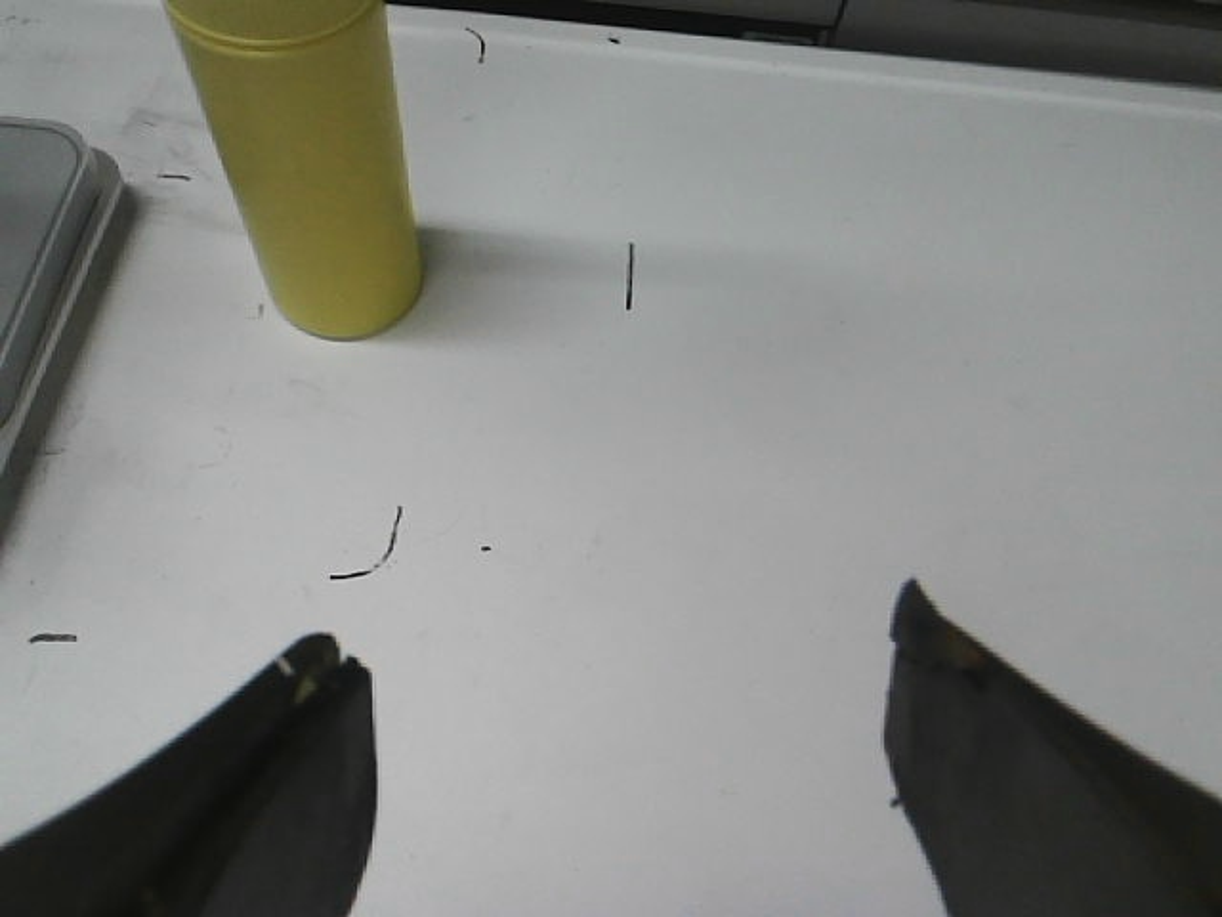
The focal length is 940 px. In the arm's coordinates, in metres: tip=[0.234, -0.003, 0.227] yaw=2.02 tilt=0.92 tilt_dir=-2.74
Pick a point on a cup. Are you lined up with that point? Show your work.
Cup: pixel (294, 81)
Going straight down, the gripper lands at: (587, 898)
Gap right in the image ≈ -0.089 m
Gap up in the image ≈ 0.200 m
Image right, in the arm's axes = (cos(yaw), sin(yaw)) = (cos(2.02), sin(2.02)) = (-0.434, 0.901)
Image up, in the arm's axes = (-sin(yaw), cos(yaw)) = (-0.901, -0.434)
Move = gap right × image right + gap up × image up = -0.089 × (-0.434, 0.901) + 0.200 × (-0.901, -0.434) = (-0.142, -0.167) m
Target = tip + move = (0.234, -0.003) + (-0.142, -0.167) = (0.092, -0.170) m
Length of the move = √((-0.142)² + (-0.167)²) = 0.219 m
Lined up (within 0.02 m)? 0.219 ≥ 0.02, so no
